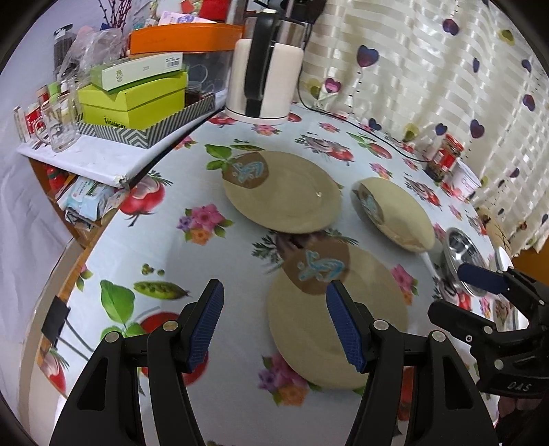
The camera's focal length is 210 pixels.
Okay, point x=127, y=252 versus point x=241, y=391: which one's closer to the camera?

point x=241, y=391

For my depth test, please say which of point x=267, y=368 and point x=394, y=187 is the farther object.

point x=394, y=187

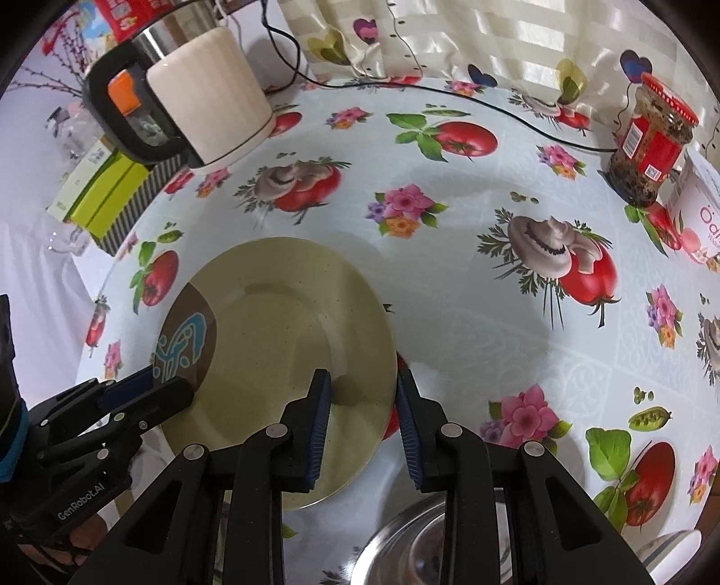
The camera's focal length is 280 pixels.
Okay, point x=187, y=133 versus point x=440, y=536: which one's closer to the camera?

point x=440, y=536

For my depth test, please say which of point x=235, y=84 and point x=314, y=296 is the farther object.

point x=235, y=84

